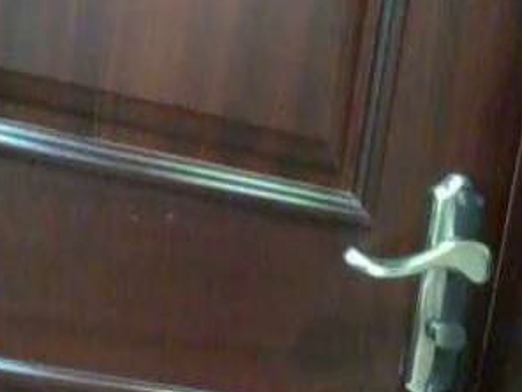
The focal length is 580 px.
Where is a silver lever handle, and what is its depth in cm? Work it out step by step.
Location: (466, 256)
Opposite edges: (346, 262), (489, 262)
Size in the image = 489 − 346 = 143 px
True size ≈ 11.6 cm
Distance from the camera = focal length × true size ÷ size in the image = 580 × 11.6 ÷ 143 = 47.0 cm
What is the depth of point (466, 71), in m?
0.493
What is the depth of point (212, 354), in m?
0.505
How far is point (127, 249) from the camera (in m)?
0.484
